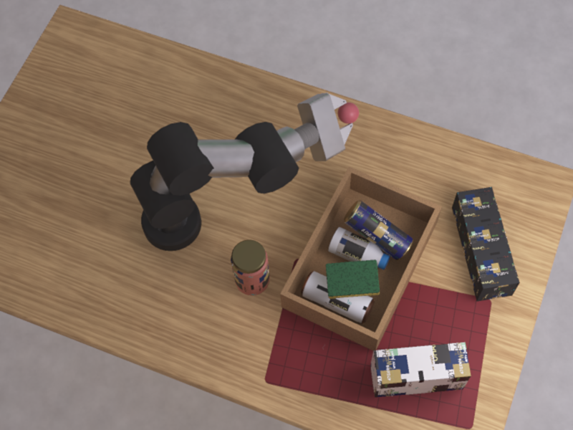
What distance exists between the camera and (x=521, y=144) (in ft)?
8.97

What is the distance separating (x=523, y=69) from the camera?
111.99 inches

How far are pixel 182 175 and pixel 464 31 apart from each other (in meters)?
1.59

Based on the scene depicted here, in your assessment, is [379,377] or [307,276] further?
[307,276]

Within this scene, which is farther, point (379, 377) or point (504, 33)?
point (504, 33)

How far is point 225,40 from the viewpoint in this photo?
9.571ft

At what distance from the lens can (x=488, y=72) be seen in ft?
9.33

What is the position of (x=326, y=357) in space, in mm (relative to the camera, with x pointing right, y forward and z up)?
(77, 1739, -269)

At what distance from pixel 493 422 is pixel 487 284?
9.96 inches

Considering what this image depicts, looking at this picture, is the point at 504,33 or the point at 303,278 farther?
the point at 504,33

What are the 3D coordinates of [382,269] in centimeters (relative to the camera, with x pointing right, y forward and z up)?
(18.6, 178.3, -10.5)

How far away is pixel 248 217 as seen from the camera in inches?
73.47

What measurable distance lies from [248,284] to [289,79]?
0.51 meters

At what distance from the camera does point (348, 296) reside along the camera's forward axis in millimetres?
1719

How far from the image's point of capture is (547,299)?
8.294 ft

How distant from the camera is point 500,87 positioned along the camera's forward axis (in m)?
2.82

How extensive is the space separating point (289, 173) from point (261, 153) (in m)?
0.07
